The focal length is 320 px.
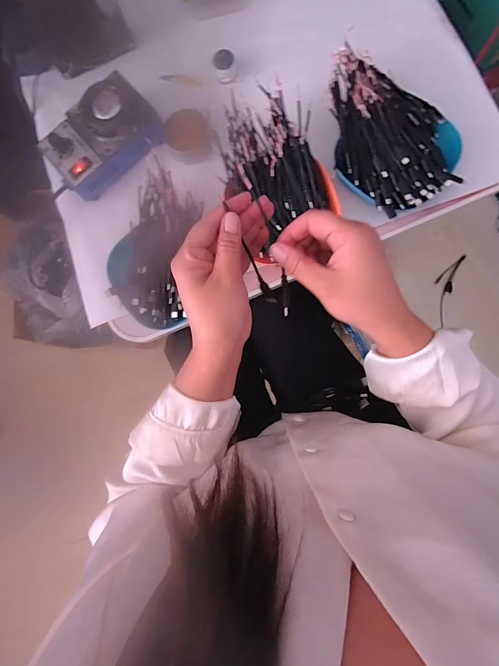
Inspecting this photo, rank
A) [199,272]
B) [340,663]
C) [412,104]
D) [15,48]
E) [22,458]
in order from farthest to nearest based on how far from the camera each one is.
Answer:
[22,458] > [15,48] > [412,104] > [199,272] > [340,663]

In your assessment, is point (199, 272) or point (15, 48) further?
point (15, 48)

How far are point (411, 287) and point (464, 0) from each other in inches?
22.62

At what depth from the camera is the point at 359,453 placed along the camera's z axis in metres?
0.277

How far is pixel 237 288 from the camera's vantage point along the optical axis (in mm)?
266

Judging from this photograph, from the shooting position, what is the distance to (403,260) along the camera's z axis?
35.17 inches

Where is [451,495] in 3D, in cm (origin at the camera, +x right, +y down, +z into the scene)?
(13.7, 11.0, 21.6)

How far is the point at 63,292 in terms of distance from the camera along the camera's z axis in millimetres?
551

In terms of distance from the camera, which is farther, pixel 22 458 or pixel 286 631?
pixel 22 458

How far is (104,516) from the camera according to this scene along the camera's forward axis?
304 millimetres

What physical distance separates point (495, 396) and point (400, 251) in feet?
2.249

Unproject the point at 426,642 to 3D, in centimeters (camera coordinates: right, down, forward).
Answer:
(8.3, 14.6, 15.0)

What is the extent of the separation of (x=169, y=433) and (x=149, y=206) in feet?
0.912

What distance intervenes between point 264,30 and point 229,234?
41.1cm

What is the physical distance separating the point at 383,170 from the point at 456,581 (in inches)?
15.64

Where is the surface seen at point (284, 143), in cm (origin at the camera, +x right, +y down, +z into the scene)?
(4.3, -23.3, 39.2)

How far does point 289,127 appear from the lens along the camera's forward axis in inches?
15.22

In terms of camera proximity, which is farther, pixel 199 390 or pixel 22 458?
pixel 22 458

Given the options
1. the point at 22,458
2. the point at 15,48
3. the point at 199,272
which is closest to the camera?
the point at 199,272

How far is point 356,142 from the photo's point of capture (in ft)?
1.290

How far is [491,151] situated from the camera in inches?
16.90

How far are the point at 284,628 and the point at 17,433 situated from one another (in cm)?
134.0

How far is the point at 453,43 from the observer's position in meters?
0.428
